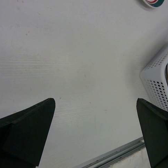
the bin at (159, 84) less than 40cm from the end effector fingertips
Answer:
Yes.
